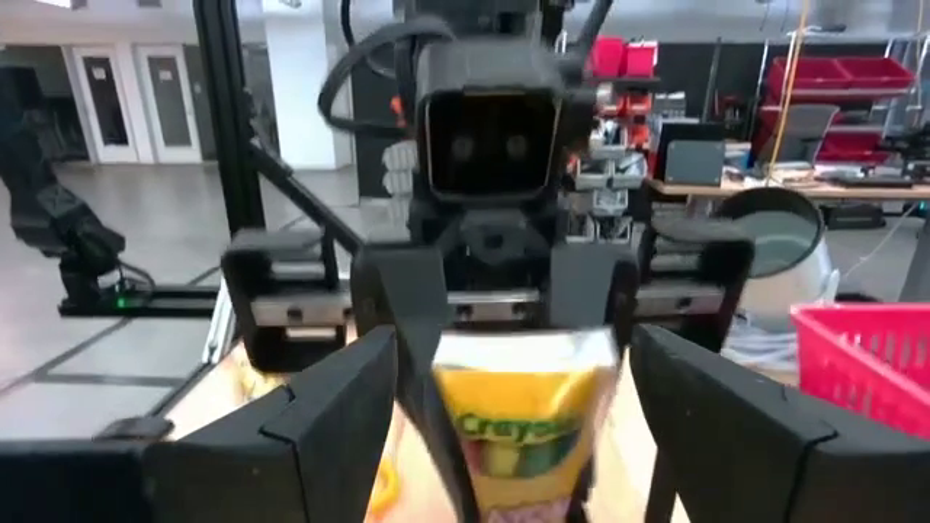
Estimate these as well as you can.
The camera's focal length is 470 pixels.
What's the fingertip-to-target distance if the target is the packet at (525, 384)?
approximately 1.7 centimetres
